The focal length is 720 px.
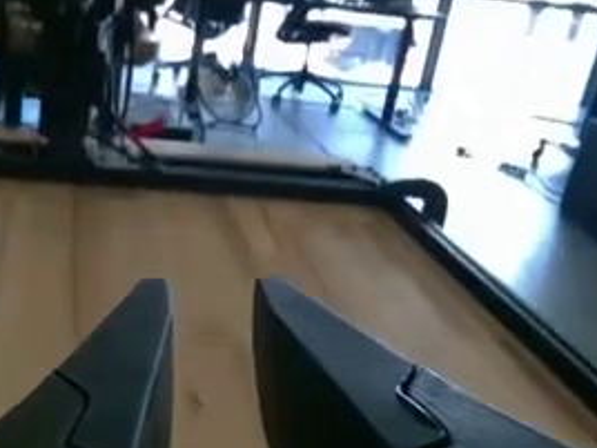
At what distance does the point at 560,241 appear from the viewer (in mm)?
3521

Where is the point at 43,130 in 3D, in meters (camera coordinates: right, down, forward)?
(-0.272, -0.100, 0.744)

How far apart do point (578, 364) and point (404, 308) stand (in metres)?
0.13

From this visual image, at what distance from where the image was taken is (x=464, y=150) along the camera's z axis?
4655mm

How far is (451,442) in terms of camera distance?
66 mm

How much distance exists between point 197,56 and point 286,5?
677mm

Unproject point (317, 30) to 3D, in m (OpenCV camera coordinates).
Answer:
(0.104, -1.200, 4.560)

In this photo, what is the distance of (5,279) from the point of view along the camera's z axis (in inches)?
21.01

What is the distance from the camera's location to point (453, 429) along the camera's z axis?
0.225ft

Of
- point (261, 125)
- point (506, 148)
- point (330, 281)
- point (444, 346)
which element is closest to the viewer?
point (444, 346)

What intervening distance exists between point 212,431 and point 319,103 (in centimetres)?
462.1

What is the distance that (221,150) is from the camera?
0.90 meters

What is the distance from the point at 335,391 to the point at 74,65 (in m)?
0.68

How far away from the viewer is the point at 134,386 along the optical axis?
0.07 metres

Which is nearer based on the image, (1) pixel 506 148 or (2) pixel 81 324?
(2) pixel 81 324

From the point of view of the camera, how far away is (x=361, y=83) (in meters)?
4.85

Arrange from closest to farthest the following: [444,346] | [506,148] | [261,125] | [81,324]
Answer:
[81,324], [444,346], [261,125], [506,148]

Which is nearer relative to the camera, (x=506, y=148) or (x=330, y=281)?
(x=330, y=281)

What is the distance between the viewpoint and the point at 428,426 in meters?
0.07

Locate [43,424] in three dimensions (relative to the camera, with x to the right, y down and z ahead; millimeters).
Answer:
(-22, 18, 62)

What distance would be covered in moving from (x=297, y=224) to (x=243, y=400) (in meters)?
0.32

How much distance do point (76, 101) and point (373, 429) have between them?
2.312 feet
